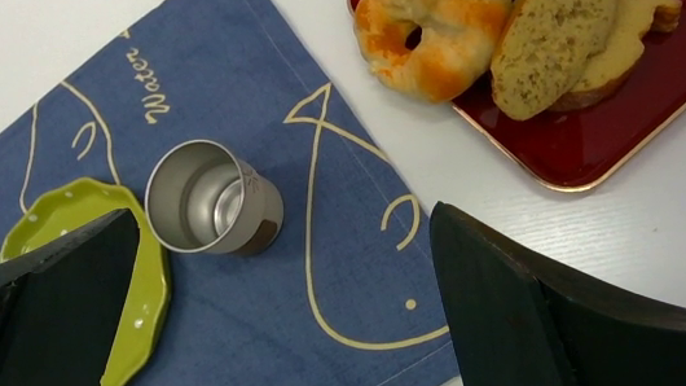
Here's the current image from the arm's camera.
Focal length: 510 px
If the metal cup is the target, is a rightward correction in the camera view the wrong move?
yes
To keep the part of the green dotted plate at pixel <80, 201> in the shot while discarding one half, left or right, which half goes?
right
